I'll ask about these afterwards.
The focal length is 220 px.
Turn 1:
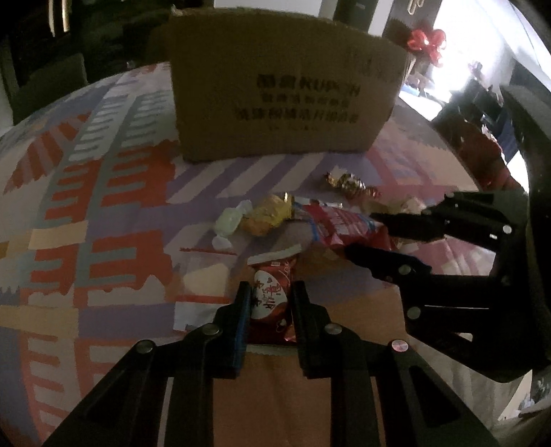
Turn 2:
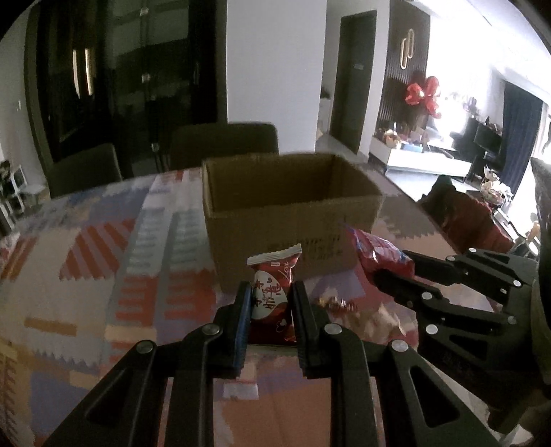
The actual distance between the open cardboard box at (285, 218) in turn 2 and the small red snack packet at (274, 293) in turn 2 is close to 14.4cm.
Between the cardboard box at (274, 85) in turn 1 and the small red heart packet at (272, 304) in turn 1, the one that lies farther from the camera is the cardboard box.
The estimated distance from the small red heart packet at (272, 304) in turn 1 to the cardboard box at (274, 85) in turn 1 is 16.4cm.
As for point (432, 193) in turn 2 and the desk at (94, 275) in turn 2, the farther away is point (432, 193) in turn 2.
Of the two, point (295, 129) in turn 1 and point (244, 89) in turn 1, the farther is point (295, 129) in turn 1.
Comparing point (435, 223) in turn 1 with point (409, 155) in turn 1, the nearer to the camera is point (435, 223) in turn 1.
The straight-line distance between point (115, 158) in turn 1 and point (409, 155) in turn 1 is 41.8cm.
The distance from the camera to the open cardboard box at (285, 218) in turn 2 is 24.6cm.
